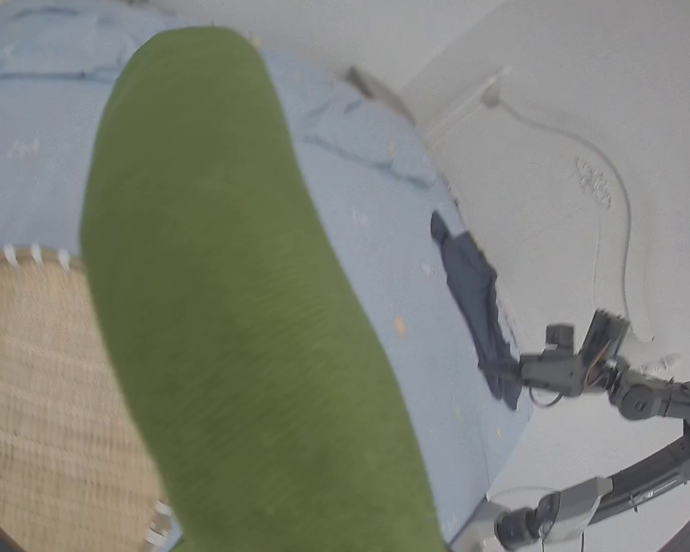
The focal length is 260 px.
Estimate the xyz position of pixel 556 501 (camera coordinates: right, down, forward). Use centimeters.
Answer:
(39.3, 39.2, 27.7)

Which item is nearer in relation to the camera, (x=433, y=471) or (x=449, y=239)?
(x=433, y=471)

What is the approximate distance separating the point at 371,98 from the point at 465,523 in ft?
5.313

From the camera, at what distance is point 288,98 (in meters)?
0.542

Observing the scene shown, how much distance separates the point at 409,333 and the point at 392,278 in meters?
0.121

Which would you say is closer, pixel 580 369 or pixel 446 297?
pixel 580 369

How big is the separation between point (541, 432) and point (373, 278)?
1002mm

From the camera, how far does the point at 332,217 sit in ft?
1.681

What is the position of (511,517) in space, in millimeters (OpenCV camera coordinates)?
(337, 464, 321)

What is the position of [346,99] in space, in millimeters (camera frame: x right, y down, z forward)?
(3, -516, 696)

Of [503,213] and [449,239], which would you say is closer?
[449,239]

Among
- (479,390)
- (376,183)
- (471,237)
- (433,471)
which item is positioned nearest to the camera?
(433,471)

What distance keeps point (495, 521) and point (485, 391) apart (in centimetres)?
33.1

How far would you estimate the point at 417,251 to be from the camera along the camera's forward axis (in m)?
0.681

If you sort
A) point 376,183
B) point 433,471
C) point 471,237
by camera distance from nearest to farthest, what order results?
point 433,471, point 376,183, point 471,237

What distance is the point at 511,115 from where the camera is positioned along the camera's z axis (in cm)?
98.5

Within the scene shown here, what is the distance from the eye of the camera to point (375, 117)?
779mm

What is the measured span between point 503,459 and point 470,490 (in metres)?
0.210

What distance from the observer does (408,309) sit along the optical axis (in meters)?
0.533

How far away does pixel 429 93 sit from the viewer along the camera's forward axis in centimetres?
142.4

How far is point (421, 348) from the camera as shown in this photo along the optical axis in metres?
0.500

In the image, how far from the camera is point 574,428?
68.4 centimetres

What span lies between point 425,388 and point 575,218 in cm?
91.4
